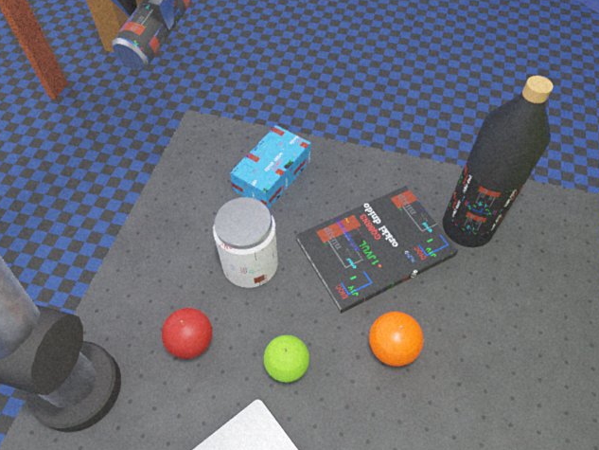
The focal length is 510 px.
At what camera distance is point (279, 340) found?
0.703 m

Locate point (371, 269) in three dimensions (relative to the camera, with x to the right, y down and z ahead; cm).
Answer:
(11.4, 7.1, 80.5)

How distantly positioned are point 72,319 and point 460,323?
21.37 inches

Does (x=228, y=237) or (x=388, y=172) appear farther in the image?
(x=388, y=172)

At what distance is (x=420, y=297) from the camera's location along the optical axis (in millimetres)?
797

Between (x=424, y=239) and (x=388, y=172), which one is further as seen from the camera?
(x=388, y=172)

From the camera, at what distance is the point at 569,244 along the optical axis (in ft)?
2.789

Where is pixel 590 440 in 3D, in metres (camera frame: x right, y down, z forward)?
(0.393, 0.289, 0.683)

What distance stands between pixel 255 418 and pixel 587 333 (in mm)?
510

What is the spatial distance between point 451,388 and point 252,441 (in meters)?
0.289

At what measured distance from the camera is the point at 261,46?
8.264 ft

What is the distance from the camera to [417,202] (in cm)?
87.7

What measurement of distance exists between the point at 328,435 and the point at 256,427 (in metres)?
0.098

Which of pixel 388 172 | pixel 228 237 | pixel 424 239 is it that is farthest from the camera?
pixel 388 172

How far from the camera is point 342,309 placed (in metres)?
0.769

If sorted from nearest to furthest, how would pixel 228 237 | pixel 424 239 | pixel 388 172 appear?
pixel 228 237, pixel 424 239, pixel 388 172

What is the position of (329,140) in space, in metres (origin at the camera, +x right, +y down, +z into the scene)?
(0.059, -0.163, 0.978)

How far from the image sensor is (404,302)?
2.600 ft

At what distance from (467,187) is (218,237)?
374mm

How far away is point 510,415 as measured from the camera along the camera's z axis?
0.700 m

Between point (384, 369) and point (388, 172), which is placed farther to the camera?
point (388, 172)

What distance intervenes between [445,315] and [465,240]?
13.6 centimetres

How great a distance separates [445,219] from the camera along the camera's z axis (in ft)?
2.804
